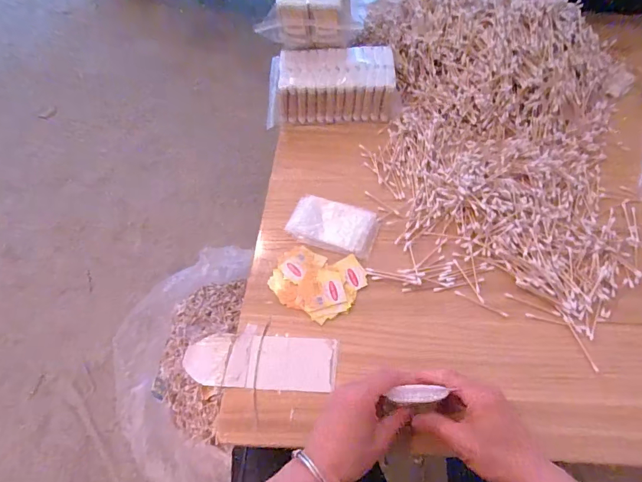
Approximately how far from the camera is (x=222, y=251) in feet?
2.959

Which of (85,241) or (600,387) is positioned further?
(85,241)

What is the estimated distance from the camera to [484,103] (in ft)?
2.037

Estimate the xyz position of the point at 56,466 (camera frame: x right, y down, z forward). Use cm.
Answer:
(-65.0, 55.7, 103.4)

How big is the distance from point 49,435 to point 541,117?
52.95 inches

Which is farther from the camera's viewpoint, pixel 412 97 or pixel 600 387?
pixel 412 97

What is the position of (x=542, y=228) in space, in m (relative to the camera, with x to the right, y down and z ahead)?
(0.304, -0.017, 0.517)

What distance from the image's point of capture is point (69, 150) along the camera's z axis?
167.0 centimetres

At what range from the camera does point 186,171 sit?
1.477 metres

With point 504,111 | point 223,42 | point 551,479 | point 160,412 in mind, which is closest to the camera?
point 551,479

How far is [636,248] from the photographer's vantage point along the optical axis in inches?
19.48

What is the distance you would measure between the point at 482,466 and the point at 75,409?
1109 mm

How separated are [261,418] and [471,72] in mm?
611

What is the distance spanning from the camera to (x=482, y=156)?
1.943 feet

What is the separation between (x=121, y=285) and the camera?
1.317m

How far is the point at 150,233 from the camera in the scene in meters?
1.358

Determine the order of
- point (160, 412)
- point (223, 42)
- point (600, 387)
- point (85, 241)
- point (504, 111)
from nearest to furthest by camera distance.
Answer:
point (600, 387), point (504, 111), point (160, 412), point (85, 241), point (223, 42)

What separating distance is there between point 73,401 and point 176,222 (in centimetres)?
58.2

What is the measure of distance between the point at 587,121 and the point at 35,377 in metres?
1.455

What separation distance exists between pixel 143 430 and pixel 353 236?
0.623 metres

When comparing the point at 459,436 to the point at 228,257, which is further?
the point at 228,257

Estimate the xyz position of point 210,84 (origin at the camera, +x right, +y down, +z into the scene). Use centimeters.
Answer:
(-47.3, -68.0, 175.3)

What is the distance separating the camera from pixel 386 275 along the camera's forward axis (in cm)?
52.3
